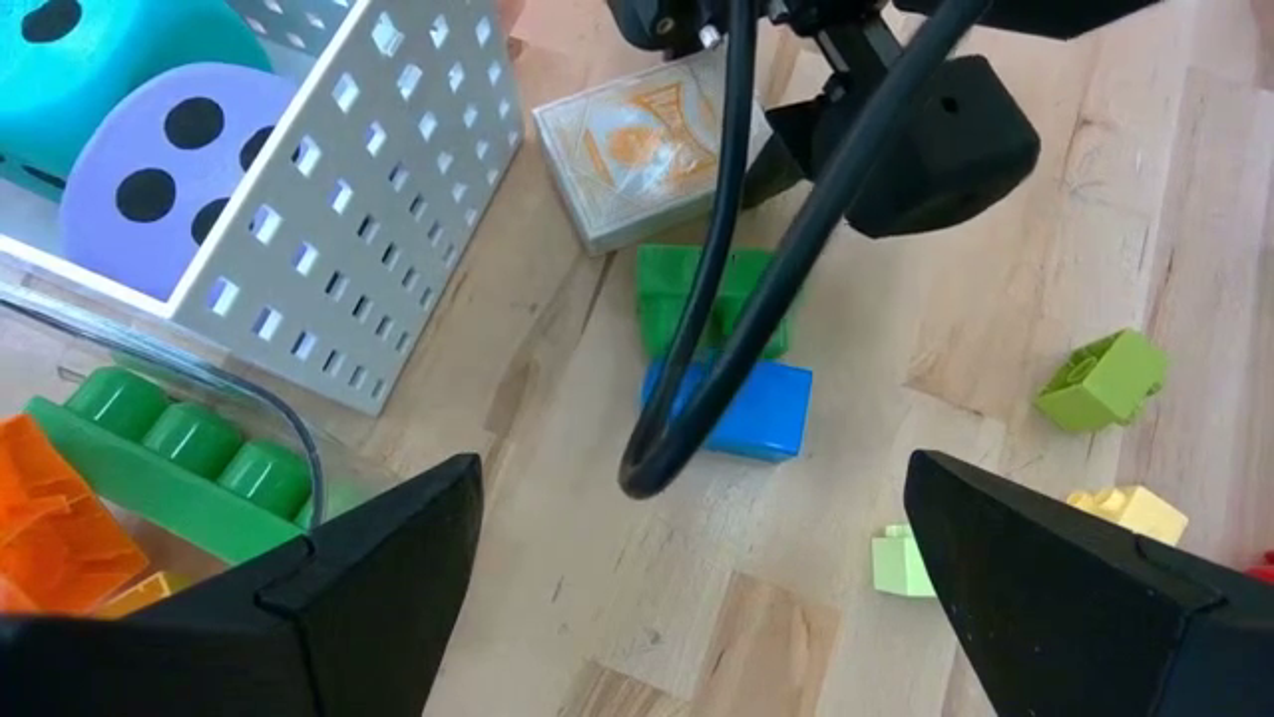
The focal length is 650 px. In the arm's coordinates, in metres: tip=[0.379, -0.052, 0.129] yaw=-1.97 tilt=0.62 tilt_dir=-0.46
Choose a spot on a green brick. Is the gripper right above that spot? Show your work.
Green brick: at (1111, 375)
Spot straight below the gripper: (657, 513)
Gap right in the image ≈ 0.166 m
Gap up in the image ≈ 0.046 m
Image right, in the arm's axes = (cos(yaw), sin(yaw)) = (cos(-1.97), sin(-1.97)) = (-0.389, -0.921)
Image up, in the arm's axes = (-sin(yaw), cos(yaw)) = (0.921, -0.389)
Move = gap right × image right + gap up × image up = 0.166 × (-0.389, -0.921) + 0.046 × (0.921, -0.389) = (-0.022, -0.171) m
Target = tip + move = (0.379, -0.052) + (-0.022, -0.171) = (0.357, -0.223) m
Distance to move = √((-0.022)² + (-0.171)²) = 0.172 m
Lined up (within 0.02 m)? 0.172 ≥ 0.02, so no
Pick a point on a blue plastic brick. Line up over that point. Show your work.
Blue plastic brick: at (759, 431)
Spot straight below the gripper: (657, 513)
Gap right in the image ≈ 0.034 m
Gap up in the image ≈ 0.026 m
Image right, in the arm's axes = (cos(yaw), sin(yaw)) = (cos(-1.97), sin(-1.97)) = (-0.389, -0.921)
Image up, in the arm's axes = (-sin(yaw), cos(yaw)) = (0.921, -0.389)
Move = gap right × image right + gap up × image up = 0.034 × (-0.389, -0.921) + 0.026 × (0.921, -0.389) = (0.011, -0.041) m
Target = tip + move = (0.379, -0.052) + (0.011, -0.041) = (0.390, -0.093) m
Distance to move = √(0.011² + (-0.041)²) = 0.042 m
Already lined up (within 0.02 m)? 0.042 ≥ 0.02, so no
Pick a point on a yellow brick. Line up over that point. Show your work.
Yellow brick: at (1129, 506)
Spot straight below the gripper: (657, 513)
Gap right in the image ≈ 0.163 m
Gap up in the image ≈ -0.001 m
Image right, in the arm's axes = (cos(yaw), sin(yaw)) = (cos(-1.97), sin(-1.97)) = (-0.389, -0.921)
Image up, in the arm's axes = (-sin(yaw), cos(yaw)) = (0.921, -0.389)
Move = gap right × image right + gap up × image up = 0.163 × (-0.389, -0.921) + (-0.001) × (0.921, -0.389) = (-0.064, -0.150) m
Target = tip + move = (0.379, -0.052) + (-0.064, -0.150) = (0.315, -0.202) m
Distance to move = √((-0.064)² + (-0.150)²) = 0.163 m
Already lined up (within 0.02 m)? 0.163 ≥ 0.02, so no
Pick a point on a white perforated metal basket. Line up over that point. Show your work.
White perforated metal basket: at (321, 269)
Spot straight below the gripper: (657, 513)
Gap right in the image ≈ -0.099 m
Gap up in the image ≈ 0.064 m
Image right, in the arm's axes = (cos(yaw), sin(yaw)) = (cos(-1.97), sin(-1.97)) = (-0.389, -0.921)
Image up, in the arm's axes = (-sin(yaw), cos(yaw)) = (0.921, -0.389)
Move = gap right × image right + gap up × image up = -0.099 × (-0.389, -0.921) + 0.064 × (0.921, -0.389) = (0.097, 0.066) m
Target = tip + move = (0.379, -0.052) + (0.097, 0.066) = (0.476, 0.014) m
Distance to move = √(0.097² + 0.066²) = 0.117 m
Already lined up (within 0.02 m)? 0.117 ≥ 0.02, so no
